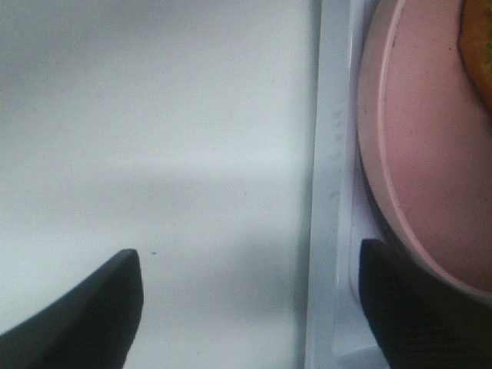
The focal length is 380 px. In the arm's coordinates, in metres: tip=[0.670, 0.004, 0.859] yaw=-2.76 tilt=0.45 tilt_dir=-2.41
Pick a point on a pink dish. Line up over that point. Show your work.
Pink dish: pixel (430, 154)
Spot straight below the gripper: (165, 191)
Error right in the image ≈ 0.125 m
Error up in the image ≈ 0.023 m
Image right, in the arm's axes = (cos(yaw), sin(yaw)) = (cos(-2.76), sin(-2.76)) = (-0.928, -0.372)
Image up, in the arm's axes = (-sin(yaw), cos(yaw)) = (0.372, -0.928)
Move = error right * image right + error up * image up = 0.125 * (-0.928, -0.372) + 0.023 * (0.372, -0.928) = (-0.107, -0.068) m
New position = tip + move = (0.670, 0.004) + (-0.107, -0.068) = (0.563, -0.064) m
Length of the move = sqrt((-0.107)^2 + (-0.068)^2) = 0.127 m
Lined up already (within 0.02 m)? 0.127 >= 0.02, so no
